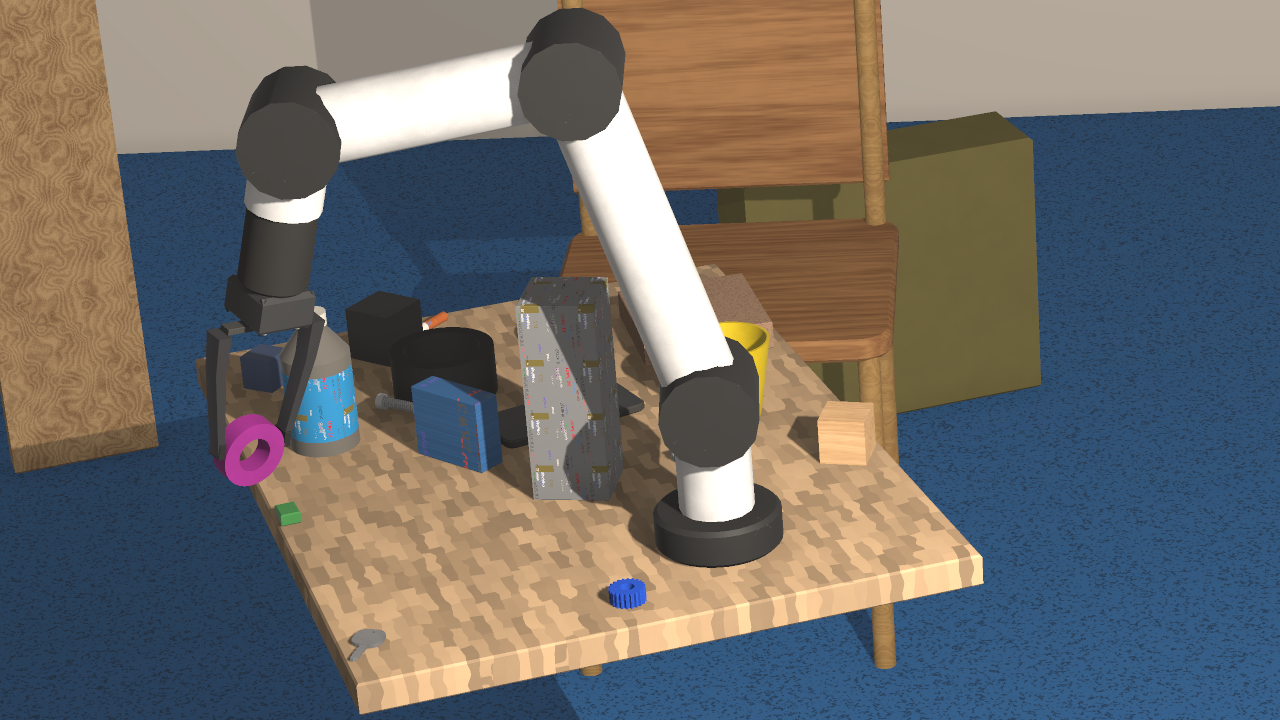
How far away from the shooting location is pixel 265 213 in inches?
119.71

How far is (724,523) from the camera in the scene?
124.09 inches

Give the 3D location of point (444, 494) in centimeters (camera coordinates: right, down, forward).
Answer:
(-18.2, 12.5, 333.2)

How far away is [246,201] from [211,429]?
21.7 cm

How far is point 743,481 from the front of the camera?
3.15 m

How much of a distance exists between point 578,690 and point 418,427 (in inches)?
49.05

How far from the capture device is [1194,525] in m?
4.89

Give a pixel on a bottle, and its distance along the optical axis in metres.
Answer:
[324,398], 3.407 metres

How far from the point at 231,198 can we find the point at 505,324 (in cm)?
273.3

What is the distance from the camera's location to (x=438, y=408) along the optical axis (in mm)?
3376

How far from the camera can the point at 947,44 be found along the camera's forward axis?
20.969ft

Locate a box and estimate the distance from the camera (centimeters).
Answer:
[457,424], 336.6 centimeters

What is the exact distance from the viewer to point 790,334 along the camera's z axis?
174.45 inches

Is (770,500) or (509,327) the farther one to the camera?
(509,327)

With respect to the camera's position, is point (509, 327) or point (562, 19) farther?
point (509, 327)

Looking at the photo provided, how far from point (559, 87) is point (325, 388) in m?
0.54

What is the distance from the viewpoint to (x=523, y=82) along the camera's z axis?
9.785ft

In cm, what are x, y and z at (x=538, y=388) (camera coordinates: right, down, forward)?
(-9.2, 2.6, 325.9)

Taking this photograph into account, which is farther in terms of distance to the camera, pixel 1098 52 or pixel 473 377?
pixel 1098 52
